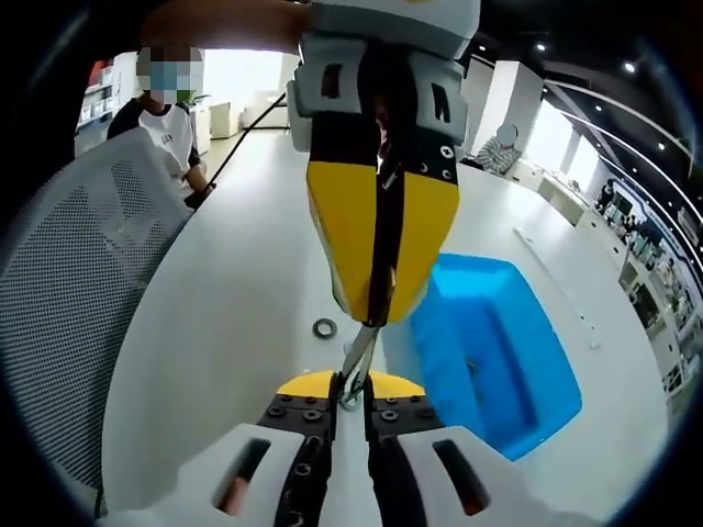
how far point 515,343 from point 157,226
Use centimetres. No need to be exact. Return JSON.
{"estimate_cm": 42}

Give an estimate of the distance between point 460,295 and point 374,323. Use centimetres. No need to be exact. Return JSON.
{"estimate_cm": 18}

From point 320,320, how far is point 257,315 (centimetres)? No need to be exact. Return JSON.
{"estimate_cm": 5}

Which of these two is further from the camera: point 374,323, point 320,320? Return JSON.
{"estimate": "point 320,320"}

how far away is point 460,295 from the camera in this shot
Use centimetres. No need to be exact. Return JSON.
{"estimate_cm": 22}

How far into the scene is point 515,343, counting from the camera (centimetres)? No need to be exact. Return JSON.
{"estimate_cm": 18}

From this vantage point, how far off is point 543,257 (centimetres)? No need to be exact. Return JSON.
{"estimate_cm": 34}

How far is point 157,226 from me, looking through this camera (centimetres)? No need to be exact. Return JSON.
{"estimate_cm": 21}

